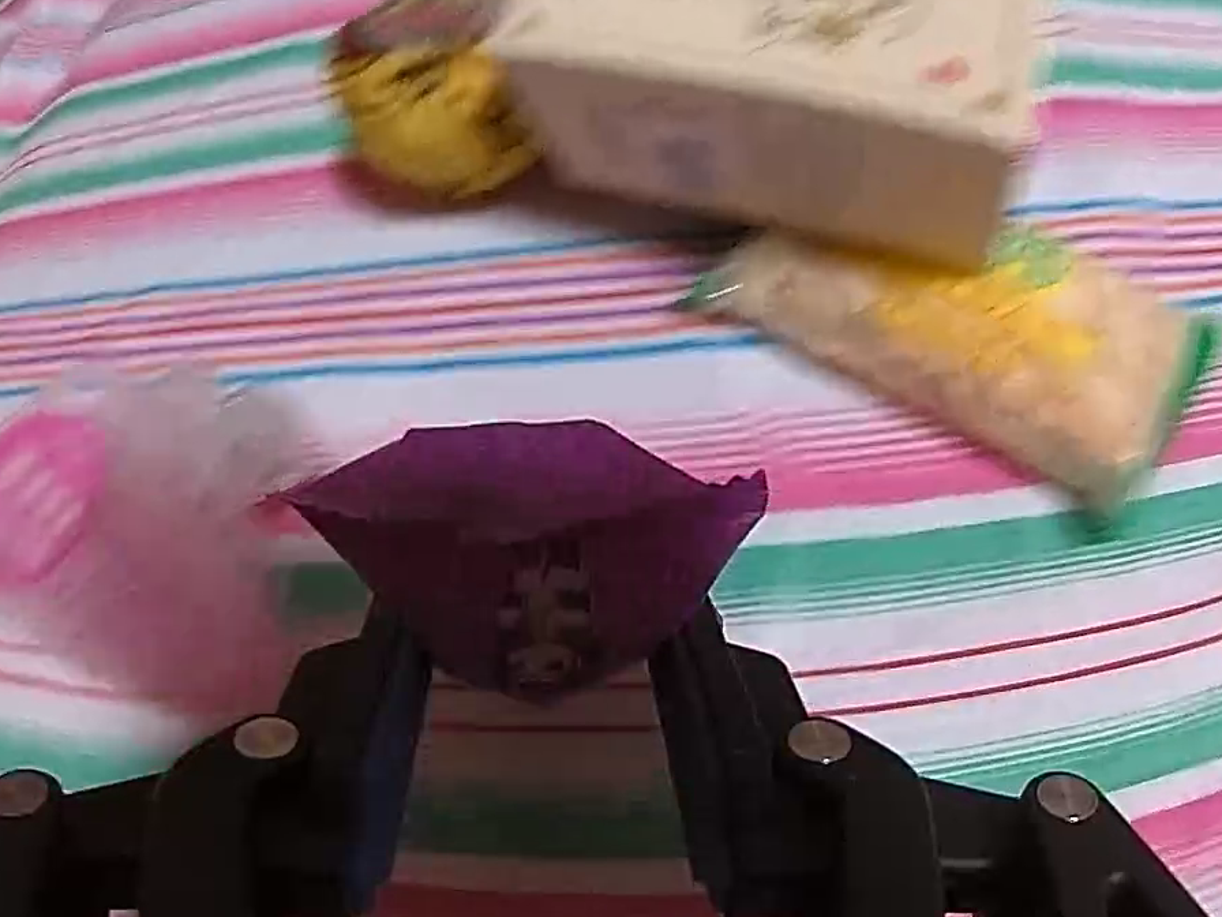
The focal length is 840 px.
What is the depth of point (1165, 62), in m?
0.197
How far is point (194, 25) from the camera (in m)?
0.296
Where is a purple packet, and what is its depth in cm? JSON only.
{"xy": [544, 558], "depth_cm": 9.3}
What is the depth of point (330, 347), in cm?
19.5
